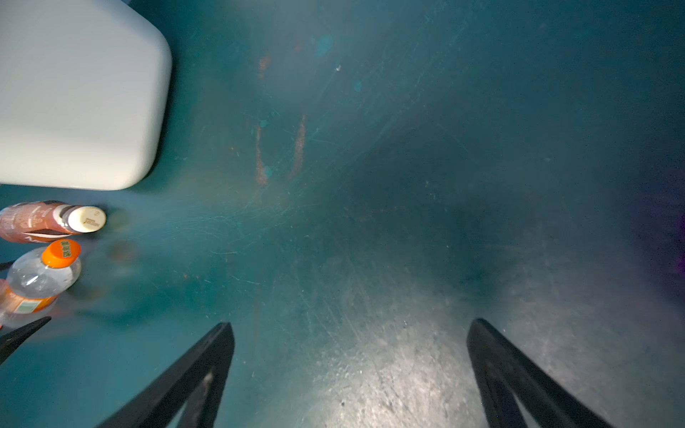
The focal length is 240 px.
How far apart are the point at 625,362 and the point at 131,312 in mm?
423

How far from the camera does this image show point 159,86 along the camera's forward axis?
0.278 m

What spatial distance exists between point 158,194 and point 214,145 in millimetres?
103

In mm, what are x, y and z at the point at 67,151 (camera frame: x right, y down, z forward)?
(-257, -39, 223)

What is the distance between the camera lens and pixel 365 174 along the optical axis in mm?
179

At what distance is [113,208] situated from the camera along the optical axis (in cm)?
32.9

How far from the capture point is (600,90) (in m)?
0.128

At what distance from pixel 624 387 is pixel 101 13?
17.91 inches

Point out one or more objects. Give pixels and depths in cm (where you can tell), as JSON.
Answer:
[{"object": "brown-labelled bottle", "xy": [33, 220]}, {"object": "clear bottle", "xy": [36, 274]}, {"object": "bin", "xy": [74, 93], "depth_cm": 21.6}]

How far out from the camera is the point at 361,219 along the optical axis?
17.7 centimetres

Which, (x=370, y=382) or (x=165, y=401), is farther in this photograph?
(x=370, y=382)

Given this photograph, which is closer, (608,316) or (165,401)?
(165,401)

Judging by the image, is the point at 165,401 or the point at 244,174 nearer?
the point at 165,401

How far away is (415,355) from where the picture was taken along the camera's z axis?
0.151m

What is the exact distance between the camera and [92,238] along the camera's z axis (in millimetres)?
343

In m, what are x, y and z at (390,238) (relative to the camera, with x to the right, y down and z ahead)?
(0.032, 0.027, 0.166)

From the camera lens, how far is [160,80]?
0.279m

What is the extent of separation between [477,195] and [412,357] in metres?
0.103
